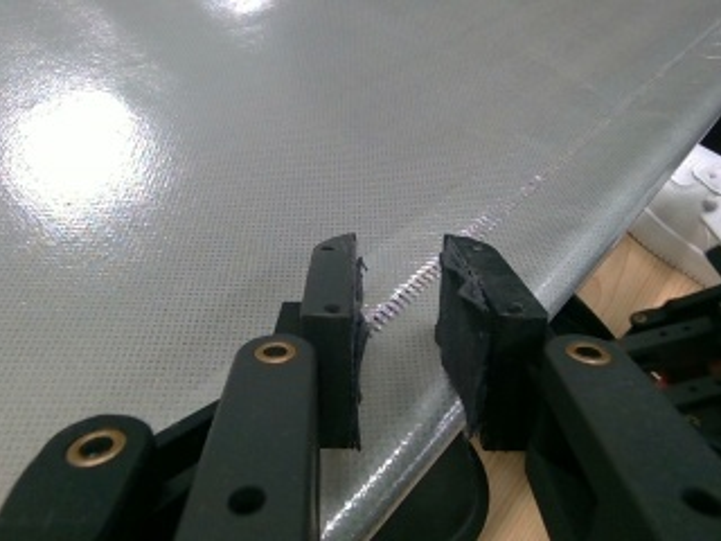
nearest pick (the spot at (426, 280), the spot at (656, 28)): The spot at (426, 280).
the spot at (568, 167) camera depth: 6 in.
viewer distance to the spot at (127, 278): 4 in.
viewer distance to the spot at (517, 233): 5 in.
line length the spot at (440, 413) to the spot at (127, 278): 3 in.
